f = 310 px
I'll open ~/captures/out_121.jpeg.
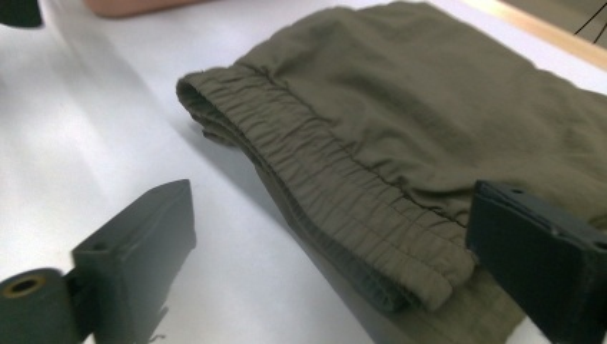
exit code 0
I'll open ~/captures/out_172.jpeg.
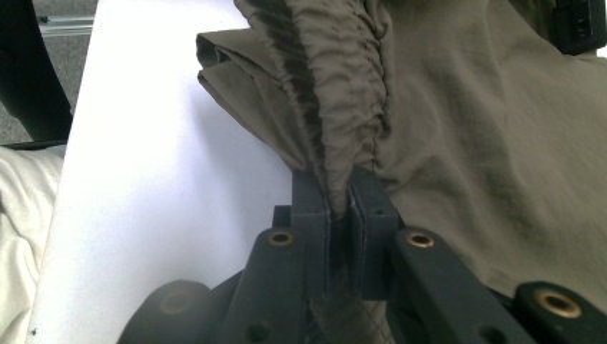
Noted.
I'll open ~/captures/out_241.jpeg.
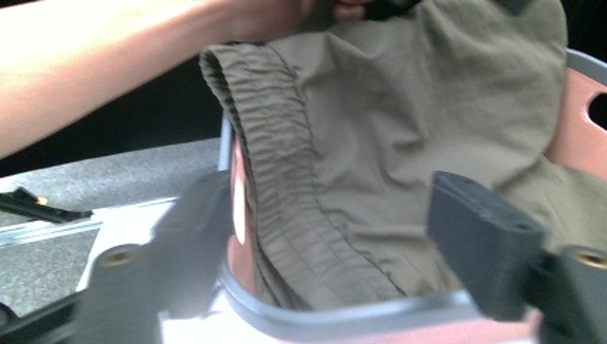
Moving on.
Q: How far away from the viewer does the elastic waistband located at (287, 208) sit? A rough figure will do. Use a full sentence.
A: From the viewpoint of this photo, the elastic waistband located at (287, 208) is 20 cm away.
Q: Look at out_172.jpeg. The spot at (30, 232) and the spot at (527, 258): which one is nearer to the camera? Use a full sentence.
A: Between the spot at (30, 232) and the spot at (527, 258), the one closer to the camera is the spot at (527, 258).
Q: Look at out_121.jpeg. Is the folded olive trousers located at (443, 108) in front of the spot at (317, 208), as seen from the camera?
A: No
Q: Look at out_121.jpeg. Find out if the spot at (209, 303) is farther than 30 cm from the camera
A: No
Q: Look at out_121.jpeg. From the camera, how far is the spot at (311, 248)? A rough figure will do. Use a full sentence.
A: The z-distance from the camera to the spot at (311, 248) is 17 cm.
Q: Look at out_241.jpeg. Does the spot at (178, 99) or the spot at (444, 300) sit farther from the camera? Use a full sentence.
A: Of the pair the spot at (178, 99) and the spot at (444, 300), the one farther out is the spot at (178, 99).
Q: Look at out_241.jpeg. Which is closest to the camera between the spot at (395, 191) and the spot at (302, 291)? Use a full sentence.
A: The spot at (395, 191) and the spot at (302, 291) differ in depth, and the closer of them is the spot at (302, 291).
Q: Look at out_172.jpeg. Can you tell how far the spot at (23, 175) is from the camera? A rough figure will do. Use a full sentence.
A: The spot at (23, 175) is at a depth of 26 cm.
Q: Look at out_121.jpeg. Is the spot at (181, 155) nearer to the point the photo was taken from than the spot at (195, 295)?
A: No
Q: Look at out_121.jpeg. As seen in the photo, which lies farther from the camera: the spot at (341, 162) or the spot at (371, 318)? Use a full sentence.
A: Between the spot at (341, 162) and the spot at (371, 318), the object deeper in the scene is the spot at (341, 162).
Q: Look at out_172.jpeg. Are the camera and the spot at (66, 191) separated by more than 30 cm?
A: No
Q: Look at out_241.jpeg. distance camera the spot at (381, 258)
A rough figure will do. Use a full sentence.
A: The depth of the spot at (381, 258) is 17 cm.
